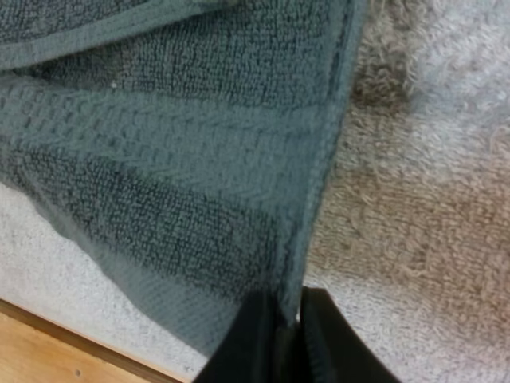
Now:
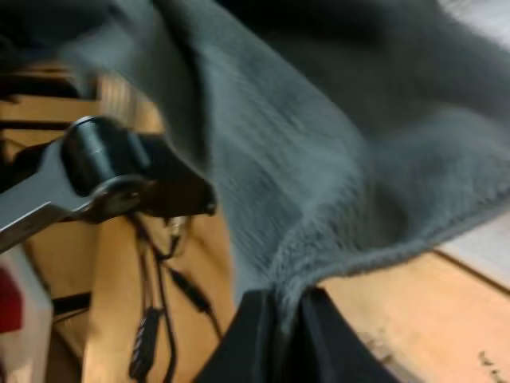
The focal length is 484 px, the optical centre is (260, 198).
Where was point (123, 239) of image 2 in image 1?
out of view
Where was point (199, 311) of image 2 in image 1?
out of view
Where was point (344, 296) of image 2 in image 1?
out of view
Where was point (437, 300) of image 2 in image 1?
out of view
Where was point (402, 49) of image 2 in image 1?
out of view
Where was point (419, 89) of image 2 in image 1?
out of view
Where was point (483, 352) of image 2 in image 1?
out of view
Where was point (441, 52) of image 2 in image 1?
out of view
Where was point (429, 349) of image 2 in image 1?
out of view
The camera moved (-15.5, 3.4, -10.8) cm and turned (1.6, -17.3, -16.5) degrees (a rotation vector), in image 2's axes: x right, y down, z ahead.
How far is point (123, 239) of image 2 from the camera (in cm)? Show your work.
Same point in image 1: out of view, so can't triangulate
Estimated depth ≈ 71.2 cm
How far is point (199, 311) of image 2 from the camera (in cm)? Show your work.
Same point in image 1: out of view, so can't triangulate
Estimated depth ≈ 57.1 cm
